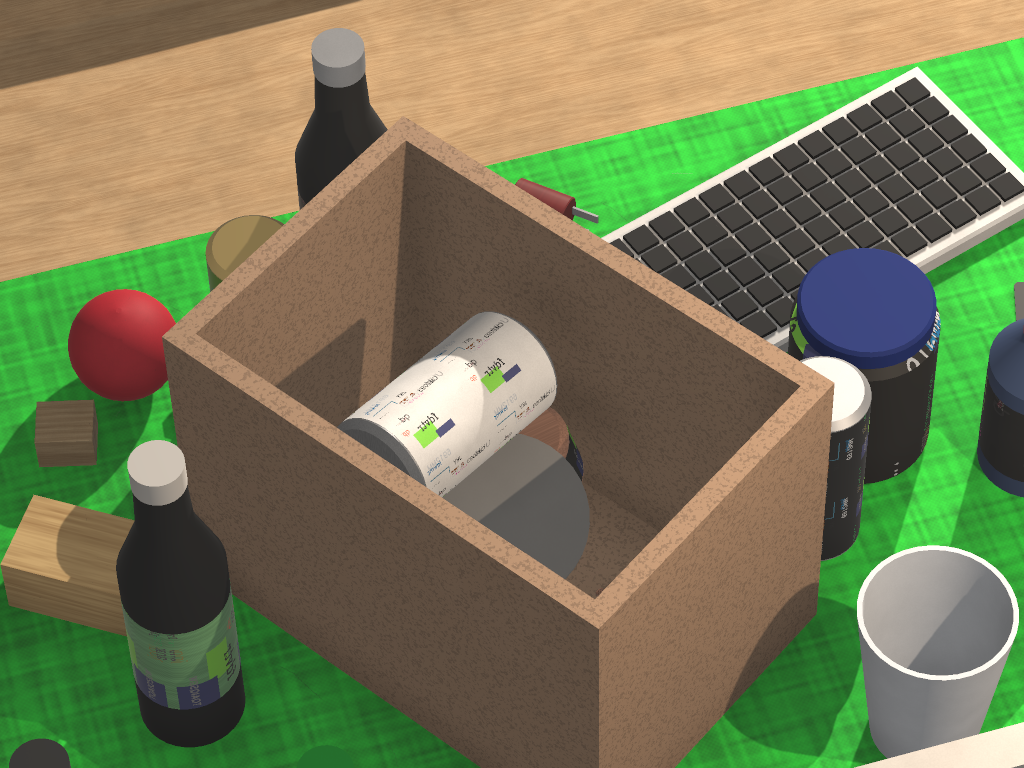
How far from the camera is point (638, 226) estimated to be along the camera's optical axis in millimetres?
2428

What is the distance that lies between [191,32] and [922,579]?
68.16 inches

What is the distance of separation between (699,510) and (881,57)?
1.74 meters

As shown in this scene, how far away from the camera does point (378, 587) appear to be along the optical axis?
7.043 feet

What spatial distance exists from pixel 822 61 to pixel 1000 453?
1470 millimetres

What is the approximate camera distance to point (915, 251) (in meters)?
2.41

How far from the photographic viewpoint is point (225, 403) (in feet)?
6.97

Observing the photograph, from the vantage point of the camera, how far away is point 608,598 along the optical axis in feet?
6.61

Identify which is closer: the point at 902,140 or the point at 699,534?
the point at 699,534

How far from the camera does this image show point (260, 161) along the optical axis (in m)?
3.66

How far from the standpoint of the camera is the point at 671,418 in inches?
86.92

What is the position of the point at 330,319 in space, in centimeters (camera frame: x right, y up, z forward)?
(-10.3, 3.7, 224.2)

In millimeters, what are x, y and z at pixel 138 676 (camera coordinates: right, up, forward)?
(-207, -162, 2189)

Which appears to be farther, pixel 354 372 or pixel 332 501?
pixel 354 372

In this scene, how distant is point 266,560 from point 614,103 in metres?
1.54

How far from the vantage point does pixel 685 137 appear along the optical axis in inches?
97.98

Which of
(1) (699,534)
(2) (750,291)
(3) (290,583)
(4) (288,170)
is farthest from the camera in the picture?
(4) (288,170)
